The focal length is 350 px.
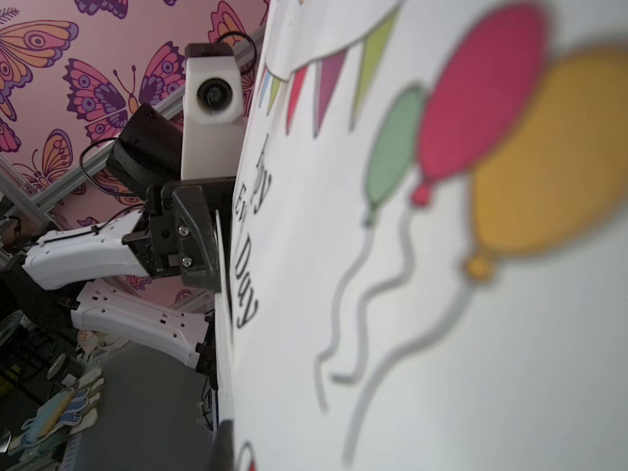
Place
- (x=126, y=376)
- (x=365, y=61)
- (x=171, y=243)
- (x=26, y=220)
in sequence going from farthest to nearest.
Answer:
(x=126, y=376) → (x=26, y=220) → (x=171, y=243) → (x=365, y=61)

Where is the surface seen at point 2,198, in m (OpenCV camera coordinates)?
(-0.673, -0.076, 0.634)

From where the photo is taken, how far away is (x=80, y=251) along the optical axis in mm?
336

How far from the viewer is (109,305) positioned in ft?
1.420

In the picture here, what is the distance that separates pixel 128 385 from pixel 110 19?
67.9 cm

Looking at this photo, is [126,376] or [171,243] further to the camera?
[126,376]

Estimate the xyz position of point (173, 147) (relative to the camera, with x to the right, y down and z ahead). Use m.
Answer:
(-0.122, -0.071, 0.284)

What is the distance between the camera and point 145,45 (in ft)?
1.837

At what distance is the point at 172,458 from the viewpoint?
0.547 meters

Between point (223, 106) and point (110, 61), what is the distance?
0.497 metres

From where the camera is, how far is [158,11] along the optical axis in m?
0.544

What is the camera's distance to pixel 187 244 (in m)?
0.201

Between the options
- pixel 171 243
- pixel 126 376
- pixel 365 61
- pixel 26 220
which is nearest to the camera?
pixel 365 61

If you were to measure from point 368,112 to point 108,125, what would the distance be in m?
0.693

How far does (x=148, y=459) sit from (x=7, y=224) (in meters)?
0.531

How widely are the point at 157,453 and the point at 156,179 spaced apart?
0.513 metres

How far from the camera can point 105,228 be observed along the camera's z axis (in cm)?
34.4

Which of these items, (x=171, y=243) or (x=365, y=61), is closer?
(x=365, y=61)

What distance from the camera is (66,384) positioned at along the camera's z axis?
0.757 metres

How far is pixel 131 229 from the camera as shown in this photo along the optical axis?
12.94 inches

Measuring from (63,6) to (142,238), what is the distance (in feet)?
1.517

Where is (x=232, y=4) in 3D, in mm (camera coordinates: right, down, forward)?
(-140, -364, 577)
